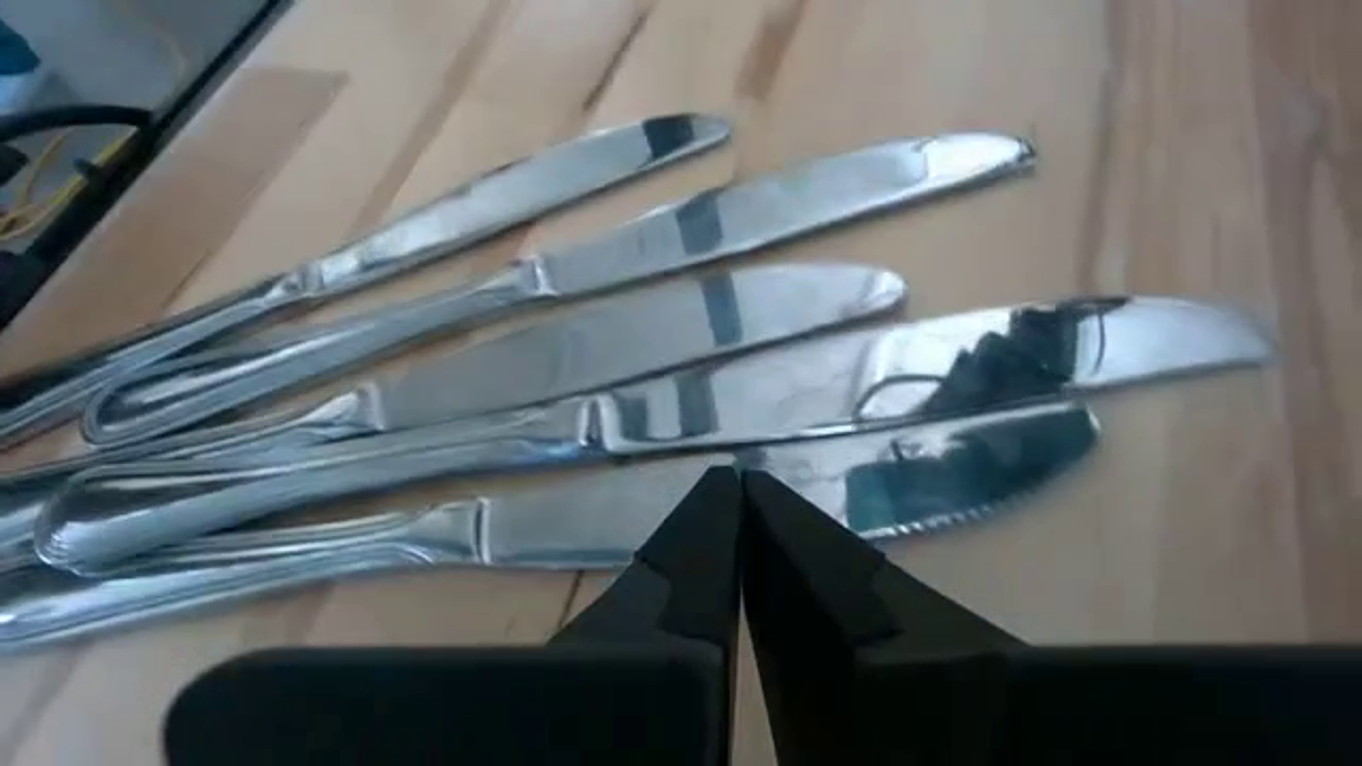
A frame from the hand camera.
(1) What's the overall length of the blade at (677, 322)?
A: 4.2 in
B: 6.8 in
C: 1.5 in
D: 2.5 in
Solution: A
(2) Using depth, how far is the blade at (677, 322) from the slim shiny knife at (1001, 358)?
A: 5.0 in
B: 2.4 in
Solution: B
